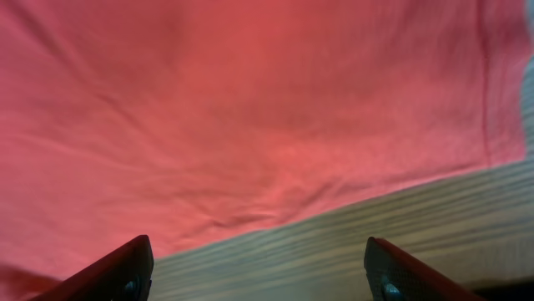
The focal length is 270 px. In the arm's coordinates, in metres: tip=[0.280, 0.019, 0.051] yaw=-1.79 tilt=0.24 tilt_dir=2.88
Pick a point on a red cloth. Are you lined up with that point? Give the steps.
Red cloth: pixel (210, 118)
Going straight down, the gripper lands at: (266, 142)
Offset right in the picture ≈ -0.027 m
Offset up in the picture ≈ 0.015 m
Picture right, in the arm's axes = (cos(yaw), sin(yaw)) = (cos(-1.79), sin(-1.79)) = (-0.217, -0.976)
Picture up, in the arm's axes = (-sin(yaw), cos(yaw)) = (0.976, -0.217)
Move = offset right * picture right + offset up * picture up = -0.027 * (-0.217, -0.976) + 0.015 * (0.976, -0.217) = (0.020, 0.023) m
Target = tip + move = (0.280, 0.019) + (0.020, 0.023) = (0.300, 0.042) m
Length of the move = sqrt(0.020^2 + 0.023^2) = 0.030 m
Lined up (within 0.02 m)? 0.030 >= 0.02, so no
